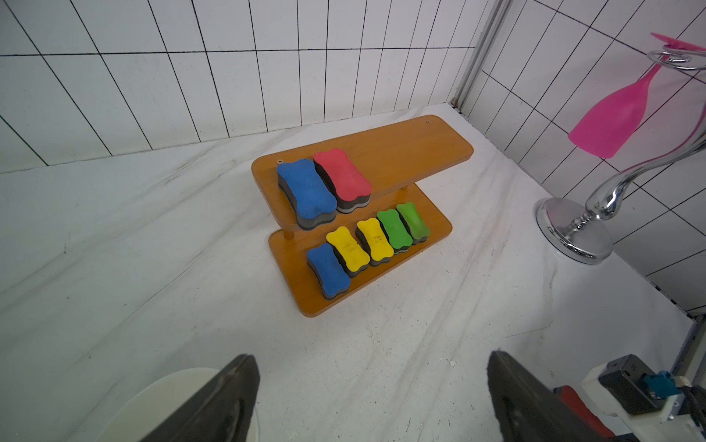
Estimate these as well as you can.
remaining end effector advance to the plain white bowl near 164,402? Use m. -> Roughly 0.065 m.
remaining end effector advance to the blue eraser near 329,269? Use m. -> Roughly 0.208 m.
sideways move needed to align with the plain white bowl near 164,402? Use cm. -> About 17.6 cm to the left, I think.
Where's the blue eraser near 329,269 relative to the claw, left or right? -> Left for the blue eraser near 329,269.
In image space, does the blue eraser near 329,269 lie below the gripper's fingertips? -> No.
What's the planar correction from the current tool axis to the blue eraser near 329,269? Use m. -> The gripper should go 0.048 m to the left and 0.115 m down.
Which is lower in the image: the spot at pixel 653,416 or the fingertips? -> The spot at pixel 653,416 is lower in the image.
